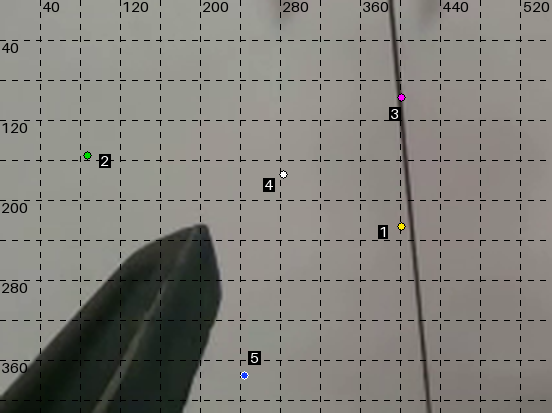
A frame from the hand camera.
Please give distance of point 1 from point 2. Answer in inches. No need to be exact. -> around 8in
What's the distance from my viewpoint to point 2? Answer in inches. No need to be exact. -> around 23in
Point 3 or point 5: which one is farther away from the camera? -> point 5
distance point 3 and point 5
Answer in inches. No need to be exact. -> around 11in
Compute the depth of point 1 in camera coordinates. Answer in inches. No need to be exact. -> around 23in
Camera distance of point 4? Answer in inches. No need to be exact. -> around 22in
